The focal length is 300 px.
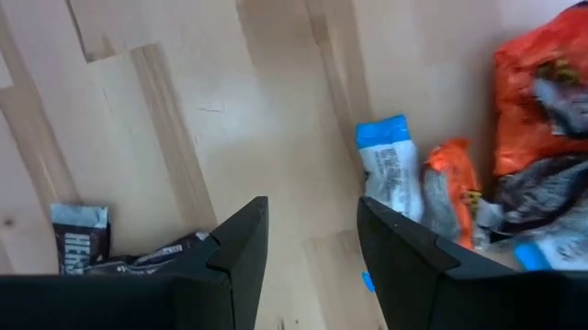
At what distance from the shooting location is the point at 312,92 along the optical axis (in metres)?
0.161

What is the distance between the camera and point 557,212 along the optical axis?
14.5cm

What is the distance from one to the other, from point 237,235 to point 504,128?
147 millimetres

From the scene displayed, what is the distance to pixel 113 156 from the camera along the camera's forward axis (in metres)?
0.168

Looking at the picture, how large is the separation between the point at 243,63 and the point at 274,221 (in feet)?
0.292

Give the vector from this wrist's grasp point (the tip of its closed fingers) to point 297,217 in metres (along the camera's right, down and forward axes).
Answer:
(-0.008, 0.012, 0.062)

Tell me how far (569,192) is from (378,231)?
0.125 m

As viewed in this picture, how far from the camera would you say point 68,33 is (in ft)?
0.522

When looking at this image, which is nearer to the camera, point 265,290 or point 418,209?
point 418,209

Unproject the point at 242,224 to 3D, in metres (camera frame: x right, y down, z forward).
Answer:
(-0.014, 0.017, 0.083)

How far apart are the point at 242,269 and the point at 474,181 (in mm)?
135

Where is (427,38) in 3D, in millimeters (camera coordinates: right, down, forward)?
(71, -66, 156)

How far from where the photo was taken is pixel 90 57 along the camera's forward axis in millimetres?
161

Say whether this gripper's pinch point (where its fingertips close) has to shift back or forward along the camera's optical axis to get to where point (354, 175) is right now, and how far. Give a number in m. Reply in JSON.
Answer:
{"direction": "forward", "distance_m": 0.058}

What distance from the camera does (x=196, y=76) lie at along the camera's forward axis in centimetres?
16.1

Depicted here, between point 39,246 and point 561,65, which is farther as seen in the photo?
point 39,246

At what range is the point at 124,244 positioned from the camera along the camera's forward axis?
6.92 inches

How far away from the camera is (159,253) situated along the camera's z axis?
164 millimetres

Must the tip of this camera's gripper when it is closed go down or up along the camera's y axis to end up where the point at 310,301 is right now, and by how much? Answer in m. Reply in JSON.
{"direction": "down", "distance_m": 0.064}

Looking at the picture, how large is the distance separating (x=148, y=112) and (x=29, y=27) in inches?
3.00

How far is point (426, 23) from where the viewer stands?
15.5 centimetres

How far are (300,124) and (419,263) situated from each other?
0.364ft

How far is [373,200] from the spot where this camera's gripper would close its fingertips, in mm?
20

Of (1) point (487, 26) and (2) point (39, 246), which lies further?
(2) point (39, 246)

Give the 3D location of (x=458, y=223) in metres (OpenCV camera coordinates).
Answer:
(0.085, 0.030, 0.151)
